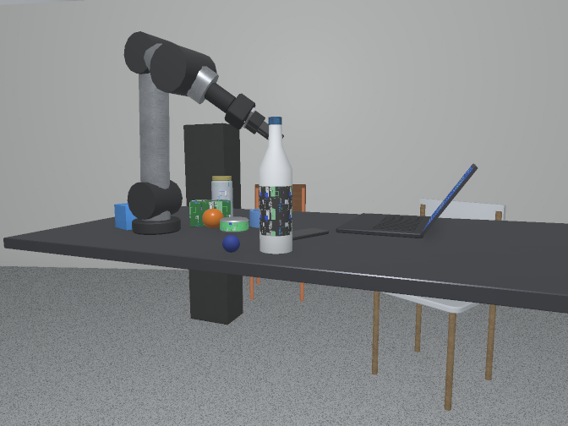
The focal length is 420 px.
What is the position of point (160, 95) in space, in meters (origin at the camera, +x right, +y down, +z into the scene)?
(-0.342, -0.322, 1.136)

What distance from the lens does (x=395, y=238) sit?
3.606 ft

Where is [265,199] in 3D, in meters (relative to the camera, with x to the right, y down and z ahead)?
(-0.042, -0.029, 0.923)

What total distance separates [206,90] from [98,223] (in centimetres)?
67.2

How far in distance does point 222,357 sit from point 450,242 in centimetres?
159.2

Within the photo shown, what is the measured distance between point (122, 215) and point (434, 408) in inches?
59.98

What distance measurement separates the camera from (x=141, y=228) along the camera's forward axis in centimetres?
115.6

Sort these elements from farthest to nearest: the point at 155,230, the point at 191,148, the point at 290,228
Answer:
1. the point at 191,148
2. the point at 155,230
3. the point at 290,228

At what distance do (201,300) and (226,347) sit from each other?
46.8cm

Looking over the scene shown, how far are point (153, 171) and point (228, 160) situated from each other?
4.796ft

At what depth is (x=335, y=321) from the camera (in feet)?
9.083

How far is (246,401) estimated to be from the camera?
1.864 meters

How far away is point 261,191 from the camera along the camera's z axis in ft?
3.050

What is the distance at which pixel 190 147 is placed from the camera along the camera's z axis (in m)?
2.623

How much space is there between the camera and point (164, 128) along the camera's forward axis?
1158 millimetres

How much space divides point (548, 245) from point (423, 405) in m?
1.132

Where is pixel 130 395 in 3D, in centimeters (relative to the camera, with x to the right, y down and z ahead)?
(-70.6, 83.8, 188.8)

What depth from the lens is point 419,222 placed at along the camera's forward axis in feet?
4.179

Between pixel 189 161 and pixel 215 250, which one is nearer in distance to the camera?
pixel 215 250

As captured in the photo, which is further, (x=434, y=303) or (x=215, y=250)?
(x=434, y=303)

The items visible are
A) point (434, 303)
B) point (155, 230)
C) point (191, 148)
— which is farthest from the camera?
point (191, 148)

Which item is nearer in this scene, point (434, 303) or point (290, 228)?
point (290, 228)

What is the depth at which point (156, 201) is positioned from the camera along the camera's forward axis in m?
1.142
